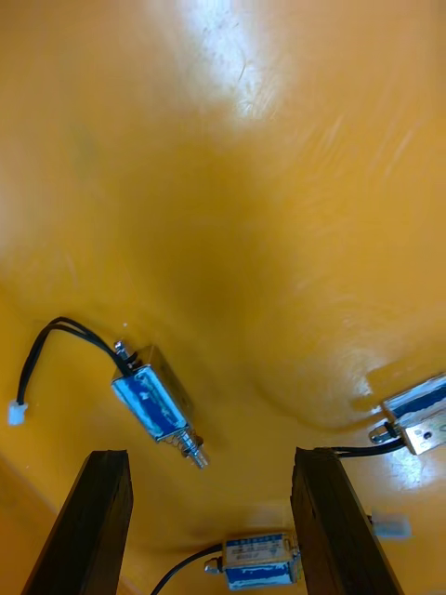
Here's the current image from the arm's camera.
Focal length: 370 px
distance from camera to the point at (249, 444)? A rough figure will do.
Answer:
15 cm
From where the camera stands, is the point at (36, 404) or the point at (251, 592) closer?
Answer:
The point at (36, 404)
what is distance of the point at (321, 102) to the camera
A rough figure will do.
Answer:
10 cm
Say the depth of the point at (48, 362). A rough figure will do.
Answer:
13 cm
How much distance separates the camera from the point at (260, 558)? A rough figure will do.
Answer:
15 cm
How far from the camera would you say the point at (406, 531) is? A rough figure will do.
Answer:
9 cm
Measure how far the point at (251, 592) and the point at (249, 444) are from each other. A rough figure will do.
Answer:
10 cm
